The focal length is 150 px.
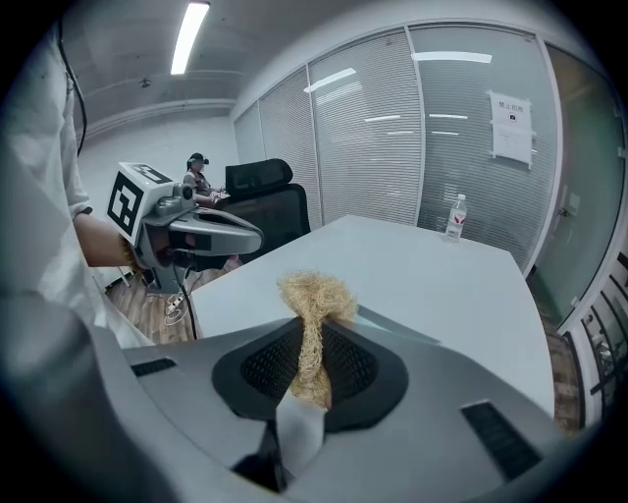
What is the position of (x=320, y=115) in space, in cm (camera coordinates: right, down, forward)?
(4.8, -134.5, 120.2)

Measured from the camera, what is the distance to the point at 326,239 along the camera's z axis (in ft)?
2.19

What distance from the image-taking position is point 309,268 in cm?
48.3

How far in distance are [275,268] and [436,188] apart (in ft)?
4.05

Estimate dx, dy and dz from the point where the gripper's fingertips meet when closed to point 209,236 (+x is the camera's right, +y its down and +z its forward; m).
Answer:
(-0.099, -0.066, 0.023)

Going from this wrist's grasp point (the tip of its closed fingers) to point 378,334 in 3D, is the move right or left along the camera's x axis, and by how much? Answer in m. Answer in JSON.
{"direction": "right", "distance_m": 0.042}

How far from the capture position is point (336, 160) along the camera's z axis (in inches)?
52.44

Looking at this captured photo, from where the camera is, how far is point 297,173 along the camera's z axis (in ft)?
5.62

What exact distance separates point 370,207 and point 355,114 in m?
0.86

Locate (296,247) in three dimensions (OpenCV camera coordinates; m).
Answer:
(-0.080, -0.008, 0.628)

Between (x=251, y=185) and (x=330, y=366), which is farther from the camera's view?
(x=251, y=185)

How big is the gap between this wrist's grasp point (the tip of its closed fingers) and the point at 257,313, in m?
0.29

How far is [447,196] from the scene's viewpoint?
85.7cm

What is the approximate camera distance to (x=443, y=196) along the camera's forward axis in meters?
0.88

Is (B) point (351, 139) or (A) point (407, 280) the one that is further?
(B) point (351, 139)

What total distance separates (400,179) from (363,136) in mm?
493

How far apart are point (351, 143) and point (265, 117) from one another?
146.3 cm

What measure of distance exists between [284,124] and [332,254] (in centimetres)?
189.5

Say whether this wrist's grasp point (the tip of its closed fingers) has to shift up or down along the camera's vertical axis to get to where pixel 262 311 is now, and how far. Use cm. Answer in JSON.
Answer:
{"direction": "down", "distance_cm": 10.3}

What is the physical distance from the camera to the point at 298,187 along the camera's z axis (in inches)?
30.45

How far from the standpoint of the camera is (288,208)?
2.450 ft

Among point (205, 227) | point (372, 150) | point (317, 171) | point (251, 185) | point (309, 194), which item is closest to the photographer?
point (205, 227)

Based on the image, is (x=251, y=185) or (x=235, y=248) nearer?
(x=235, y=248)

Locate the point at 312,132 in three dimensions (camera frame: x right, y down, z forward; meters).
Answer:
(-0.033, -1.235, 1.338)

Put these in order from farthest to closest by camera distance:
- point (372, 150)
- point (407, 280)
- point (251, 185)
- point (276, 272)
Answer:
point (372, 150) > point (251, 185) > point (276, 272) > point (407, 280)

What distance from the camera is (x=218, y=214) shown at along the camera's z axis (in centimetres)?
17.5

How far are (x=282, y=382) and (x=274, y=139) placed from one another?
91.69 inches
